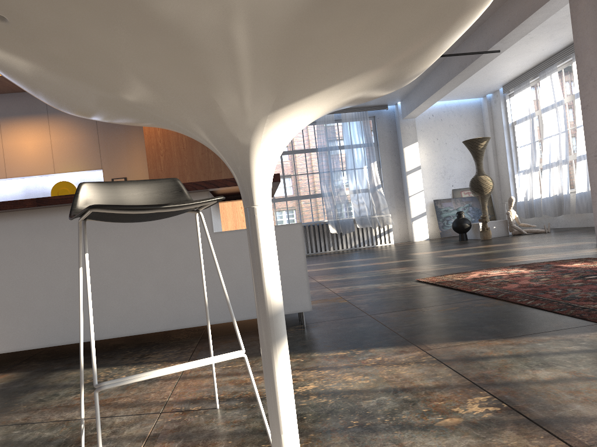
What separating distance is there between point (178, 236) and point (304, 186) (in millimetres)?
11639

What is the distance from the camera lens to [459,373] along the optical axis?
193 centimetres

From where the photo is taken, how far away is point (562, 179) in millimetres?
12006

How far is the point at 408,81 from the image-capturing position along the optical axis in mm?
1149

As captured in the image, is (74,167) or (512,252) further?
(512,252)

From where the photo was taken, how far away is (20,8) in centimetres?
61

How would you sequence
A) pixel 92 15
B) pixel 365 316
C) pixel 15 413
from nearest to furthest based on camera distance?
pixel 92 15 < pixel 15 413 < pixel 365 316

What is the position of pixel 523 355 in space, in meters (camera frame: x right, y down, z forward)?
(0.81, 0.48, 2.06)

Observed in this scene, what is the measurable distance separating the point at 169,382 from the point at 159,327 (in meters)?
0.84

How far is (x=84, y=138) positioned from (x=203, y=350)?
12.0 ft

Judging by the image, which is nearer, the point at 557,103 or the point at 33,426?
the point at 33,426

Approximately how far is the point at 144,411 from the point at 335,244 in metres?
12.6

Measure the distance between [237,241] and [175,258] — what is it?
383 millimetres

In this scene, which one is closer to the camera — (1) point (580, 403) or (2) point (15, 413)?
(1) point (580, 403)

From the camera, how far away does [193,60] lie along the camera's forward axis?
0.72m

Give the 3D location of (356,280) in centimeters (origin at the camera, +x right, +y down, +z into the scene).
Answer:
(40, 51, 574)

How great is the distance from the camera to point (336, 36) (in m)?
0.73

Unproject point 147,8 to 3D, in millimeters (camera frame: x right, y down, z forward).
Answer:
(-209, -273, 621)

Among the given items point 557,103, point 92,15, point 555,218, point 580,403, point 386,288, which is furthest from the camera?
point 555,218

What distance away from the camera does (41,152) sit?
18.0 feet

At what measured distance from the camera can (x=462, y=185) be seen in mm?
15275

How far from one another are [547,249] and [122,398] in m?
6.07

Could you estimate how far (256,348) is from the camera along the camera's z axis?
2797 mm
